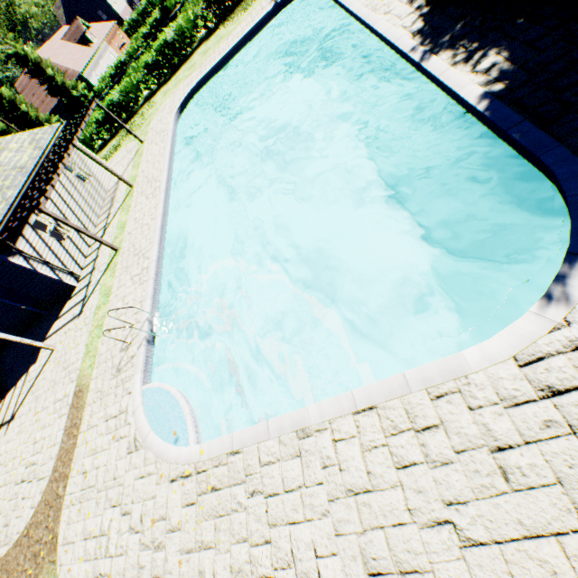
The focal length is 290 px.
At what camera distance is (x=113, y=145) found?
23.4 meters

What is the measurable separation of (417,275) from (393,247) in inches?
43.8

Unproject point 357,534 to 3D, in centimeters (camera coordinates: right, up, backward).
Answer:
(89, -320, -377)

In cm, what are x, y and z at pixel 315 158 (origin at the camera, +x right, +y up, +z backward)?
(109, 536, -1187)

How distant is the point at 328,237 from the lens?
9281mm

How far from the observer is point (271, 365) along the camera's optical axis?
725 cm

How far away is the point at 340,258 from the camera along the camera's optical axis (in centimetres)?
857

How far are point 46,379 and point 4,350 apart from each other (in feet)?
26.0

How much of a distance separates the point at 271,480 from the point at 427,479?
2.41 m

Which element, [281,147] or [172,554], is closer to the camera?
[172,554]

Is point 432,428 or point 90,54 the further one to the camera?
point 90,54

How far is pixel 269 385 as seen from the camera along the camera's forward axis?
277 inches

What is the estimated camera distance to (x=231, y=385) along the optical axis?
7062mm

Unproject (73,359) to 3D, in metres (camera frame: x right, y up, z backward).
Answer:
(-7.98, -2.63, -10.71)

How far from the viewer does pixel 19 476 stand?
30.5 feet

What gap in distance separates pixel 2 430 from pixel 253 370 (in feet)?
39.3

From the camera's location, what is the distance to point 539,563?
2.86 m

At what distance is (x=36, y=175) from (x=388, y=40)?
16.6 meters

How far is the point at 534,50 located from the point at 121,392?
12122 millimetres

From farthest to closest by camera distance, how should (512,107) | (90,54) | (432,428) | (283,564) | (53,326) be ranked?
(90,54) → (53,326) → (512,107) → (283,564) → (432,428)

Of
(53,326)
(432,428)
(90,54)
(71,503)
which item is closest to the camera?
(432,428)

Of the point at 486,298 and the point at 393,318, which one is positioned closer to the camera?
the point at 486,298

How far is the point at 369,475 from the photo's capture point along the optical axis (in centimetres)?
397
